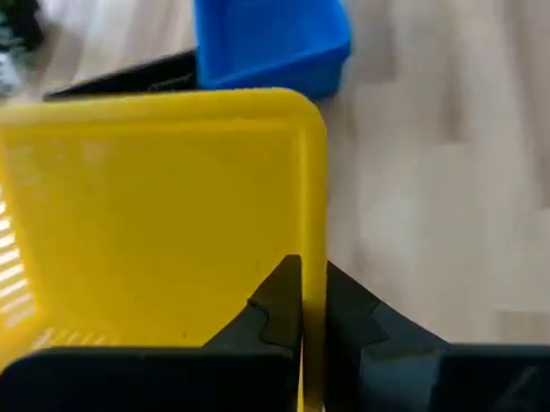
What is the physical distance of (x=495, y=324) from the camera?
23.9cm

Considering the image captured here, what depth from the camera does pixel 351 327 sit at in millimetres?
65

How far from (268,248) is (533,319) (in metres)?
0.20

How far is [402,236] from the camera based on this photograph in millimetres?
273

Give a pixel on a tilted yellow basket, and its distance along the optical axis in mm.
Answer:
[124,218], 158 mm

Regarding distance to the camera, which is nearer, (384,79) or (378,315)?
(378,315)

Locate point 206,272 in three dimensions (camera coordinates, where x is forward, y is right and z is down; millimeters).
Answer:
(156, -29, 28)

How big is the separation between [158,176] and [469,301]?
0.22 m

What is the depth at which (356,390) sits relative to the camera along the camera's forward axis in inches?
2.42

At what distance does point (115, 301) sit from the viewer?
0.557ft

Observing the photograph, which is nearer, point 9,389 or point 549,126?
point 9,389

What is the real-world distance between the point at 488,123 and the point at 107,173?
0.907ft

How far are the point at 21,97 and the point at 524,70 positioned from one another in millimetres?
524

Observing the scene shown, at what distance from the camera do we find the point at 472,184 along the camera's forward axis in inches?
10.80

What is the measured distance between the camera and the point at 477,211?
0.27 metres

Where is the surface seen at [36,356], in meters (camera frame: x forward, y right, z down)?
(0.033, -0.022, 0.014)

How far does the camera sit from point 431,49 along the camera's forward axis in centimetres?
32.4

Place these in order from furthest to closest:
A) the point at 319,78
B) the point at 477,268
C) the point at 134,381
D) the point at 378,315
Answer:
the point at 319,78
the point at 477,268
the point at 378,315
the point at 134,381
